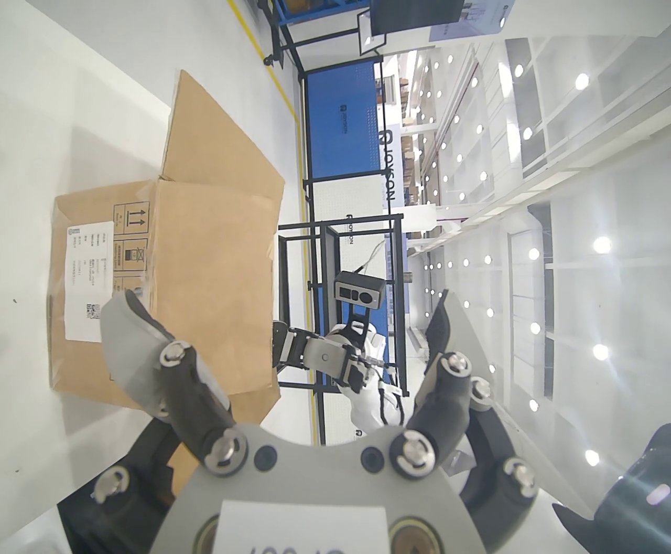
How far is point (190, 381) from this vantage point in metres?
0.07

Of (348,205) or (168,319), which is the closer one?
(168,319)

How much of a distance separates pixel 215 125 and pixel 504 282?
6472mm

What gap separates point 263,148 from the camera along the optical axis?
7.359 ft

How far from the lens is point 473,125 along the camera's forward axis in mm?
4672

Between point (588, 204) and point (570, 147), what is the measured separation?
0.99m

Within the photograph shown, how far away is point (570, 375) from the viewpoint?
12.761ft

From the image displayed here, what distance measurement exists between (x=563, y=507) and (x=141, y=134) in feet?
3.03

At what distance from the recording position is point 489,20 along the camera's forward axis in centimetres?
251.6

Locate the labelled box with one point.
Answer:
(209,253)

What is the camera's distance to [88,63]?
306mm

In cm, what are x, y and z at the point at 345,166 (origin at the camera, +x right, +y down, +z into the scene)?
(32.3, -152.7, 330.0)

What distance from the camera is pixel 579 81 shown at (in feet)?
10.01

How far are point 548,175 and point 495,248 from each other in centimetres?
215.4

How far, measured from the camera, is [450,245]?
6.59m

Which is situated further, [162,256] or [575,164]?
[575,164]

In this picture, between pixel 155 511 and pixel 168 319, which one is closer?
pixel 155 511

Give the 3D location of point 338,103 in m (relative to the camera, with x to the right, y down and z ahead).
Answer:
(0.239, -2.352, 3.238)
